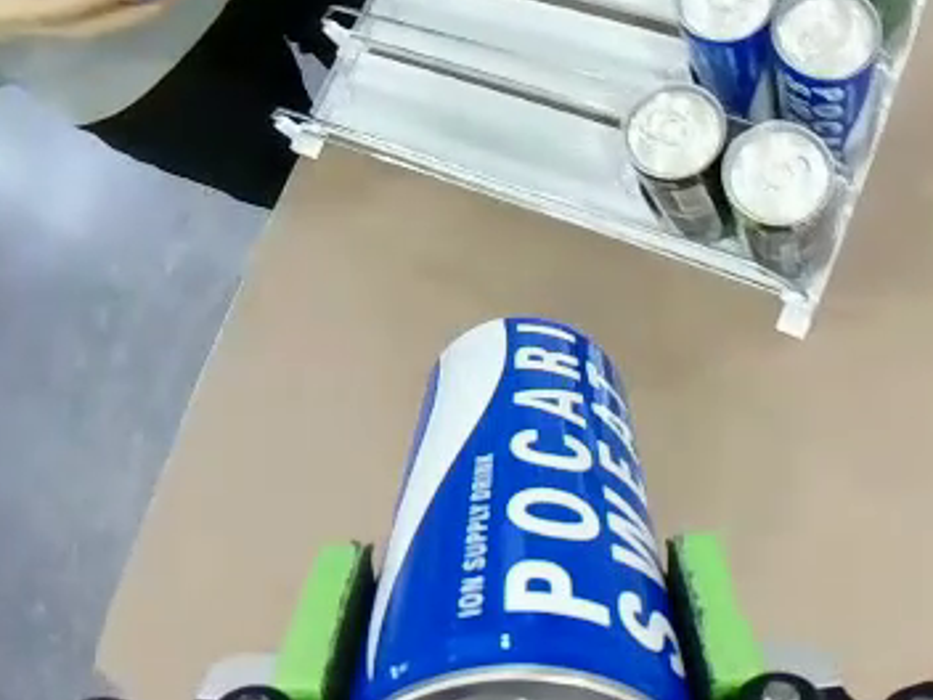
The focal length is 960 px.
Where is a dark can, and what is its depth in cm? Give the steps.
Pixel: (674, 128)
Edge pixels: (632, 164), (714, 164)
Span in the image = 714 - 632 = 82 px
Actual span ≈ 4.0 cm
Depth = focal length × actual span / span in the image = 960 × 4.0 / 82 = 46.8 cm
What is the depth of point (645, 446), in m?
0.553
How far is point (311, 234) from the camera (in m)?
0.657
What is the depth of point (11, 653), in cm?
169.4
